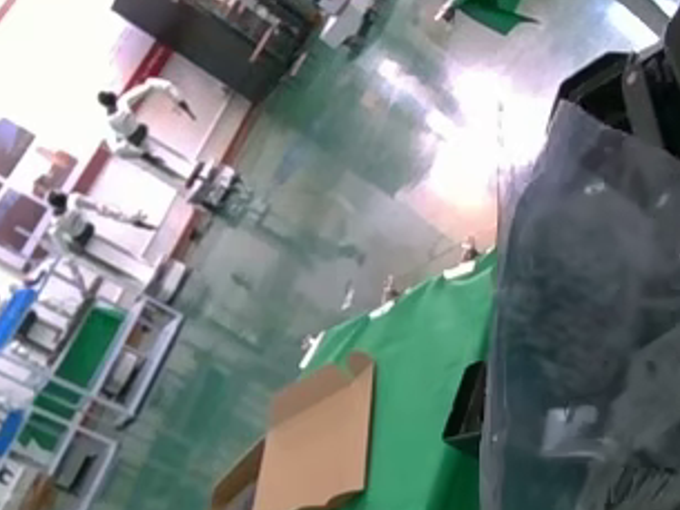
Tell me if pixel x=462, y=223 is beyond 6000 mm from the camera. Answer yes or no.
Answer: no
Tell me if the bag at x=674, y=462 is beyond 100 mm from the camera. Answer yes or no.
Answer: yes
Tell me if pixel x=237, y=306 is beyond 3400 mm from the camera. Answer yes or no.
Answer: yes
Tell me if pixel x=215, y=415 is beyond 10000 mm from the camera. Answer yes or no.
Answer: no
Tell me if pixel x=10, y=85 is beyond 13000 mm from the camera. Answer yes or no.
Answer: no
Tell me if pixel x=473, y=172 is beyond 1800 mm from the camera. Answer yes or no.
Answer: yes
